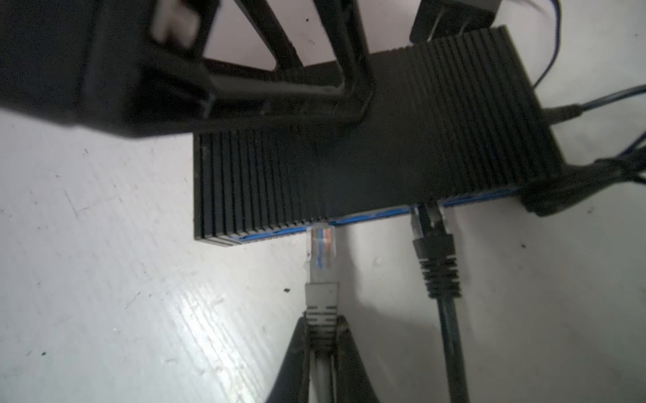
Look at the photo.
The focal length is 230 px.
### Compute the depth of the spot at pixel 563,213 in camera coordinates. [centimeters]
10.4 cm

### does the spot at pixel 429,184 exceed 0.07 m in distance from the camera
yep

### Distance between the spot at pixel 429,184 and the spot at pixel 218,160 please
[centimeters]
8.4 cm

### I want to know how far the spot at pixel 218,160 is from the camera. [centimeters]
9.4 cm

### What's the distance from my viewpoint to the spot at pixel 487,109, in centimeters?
9.4 cm

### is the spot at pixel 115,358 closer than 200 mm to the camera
yep

